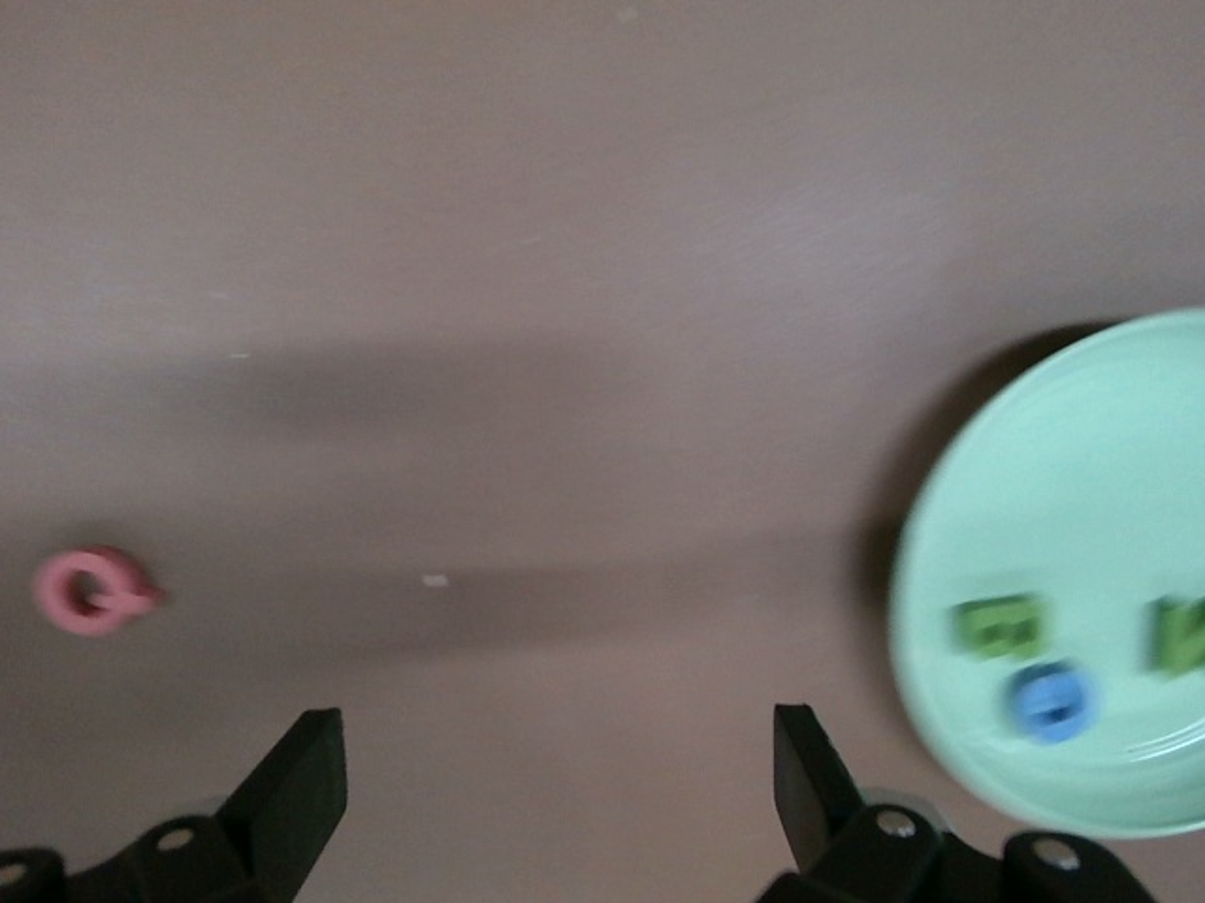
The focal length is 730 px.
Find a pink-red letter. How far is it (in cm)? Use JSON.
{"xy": [89, 591], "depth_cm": 27.3}
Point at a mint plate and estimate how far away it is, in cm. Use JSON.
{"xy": [1092, 452], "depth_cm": 27.0}
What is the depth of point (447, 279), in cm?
25.7
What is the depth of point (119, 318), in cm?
25.6
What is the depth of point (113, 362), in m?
0.259
